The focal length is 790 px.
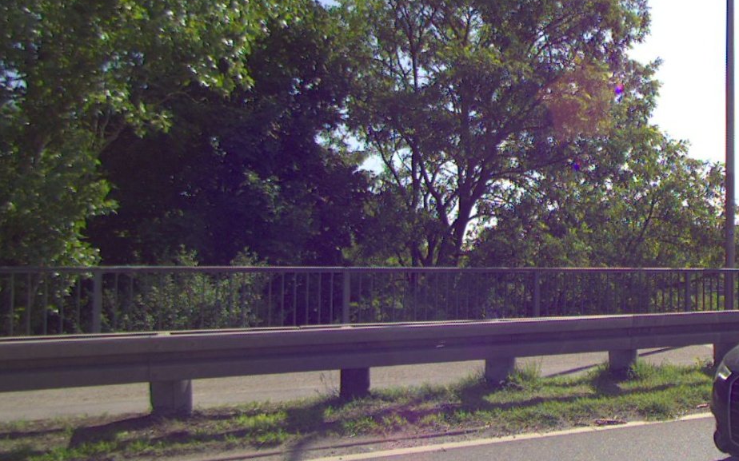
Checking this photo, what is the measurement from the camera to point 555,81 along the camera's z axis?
1256 centimetres

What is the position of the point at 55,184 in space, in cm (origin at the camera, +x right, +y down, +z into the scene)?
(-299, -43, 851)

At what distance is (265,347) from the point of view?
19.4 feet

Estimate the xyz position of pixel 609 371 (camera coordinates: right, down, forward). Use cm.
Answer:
(223, 127, 707)

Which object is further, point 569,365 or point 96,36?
point 96,36

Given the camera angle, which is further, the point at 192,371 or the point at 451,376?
the point at 451,376

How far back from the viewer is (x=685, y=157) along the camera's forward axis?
468 inches

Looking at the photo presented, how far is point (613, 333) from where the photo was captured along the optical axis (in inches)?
267

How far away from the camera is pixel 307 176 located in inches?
550

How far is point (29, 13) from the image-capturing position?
9.31 meters

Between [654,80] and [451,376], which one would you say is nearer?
[451,376]

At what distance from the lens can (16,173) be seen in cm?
865

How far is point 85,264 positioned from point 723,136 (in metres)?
8.69

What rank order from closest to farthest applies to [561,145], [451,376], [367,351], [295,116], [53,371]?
[53,371] < [367,351] < [451,376] < [295,116] < [561,145]

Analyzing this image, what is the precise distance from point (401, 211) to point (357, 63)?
14.0 ft

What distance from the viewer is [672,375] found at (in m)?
6.83

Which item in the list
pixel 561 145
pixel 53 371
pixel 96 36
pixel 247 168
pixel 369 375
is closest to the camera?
pixel 53 371

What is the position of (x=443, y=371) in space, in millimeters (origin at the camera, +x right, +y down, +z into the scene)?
(730, 1314, 7655)

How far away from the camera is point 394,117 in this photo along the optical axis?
14992 mm

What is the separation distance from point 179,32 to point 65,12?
1067 mm

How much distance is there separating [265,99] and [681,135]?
22.1 feet

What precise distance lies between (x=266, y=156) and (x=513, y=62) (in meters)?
4.04

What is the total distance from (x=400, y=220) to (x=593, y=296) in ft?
12.7
